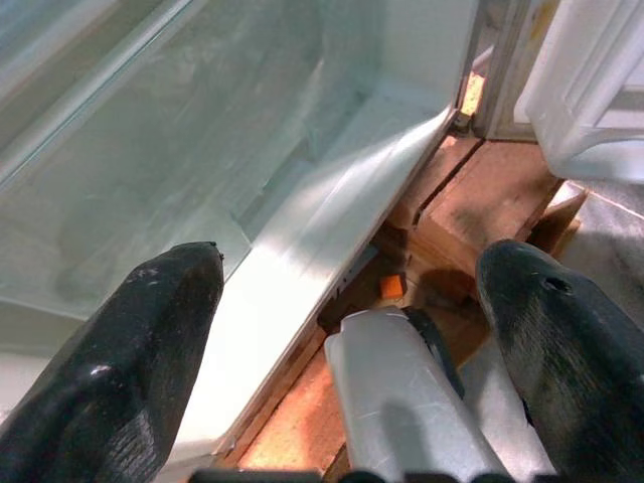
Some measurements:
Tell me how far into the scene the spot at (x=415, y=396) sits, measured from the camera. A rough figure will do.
about 9 inches
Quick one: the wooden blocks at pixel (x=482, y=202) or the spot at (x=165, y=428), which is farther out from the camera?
the wooden blocks at pixel (x=482, y=202)
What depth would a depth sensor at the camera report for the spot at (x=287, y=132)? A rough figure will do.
about 15 inches
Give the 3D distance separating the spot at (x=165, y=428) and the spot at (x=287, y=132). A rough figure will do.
about 13 inches
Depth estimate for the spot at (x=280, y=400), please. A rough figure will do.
about 21 inches
